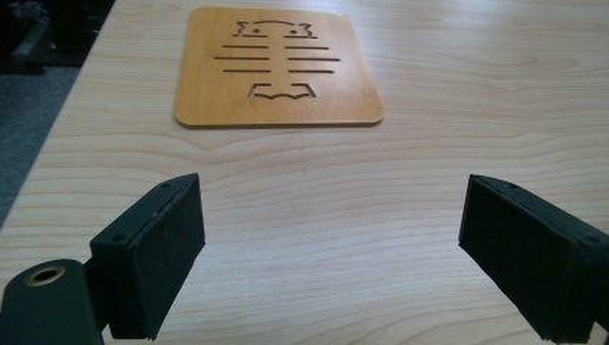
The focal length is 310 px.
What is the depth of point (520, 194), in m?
0.078
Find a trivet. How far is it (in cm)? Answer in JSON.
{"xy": [279, 68], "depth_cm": 23.3}
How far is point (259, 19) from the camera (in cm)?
26.9
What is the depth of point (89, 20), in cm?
122.8
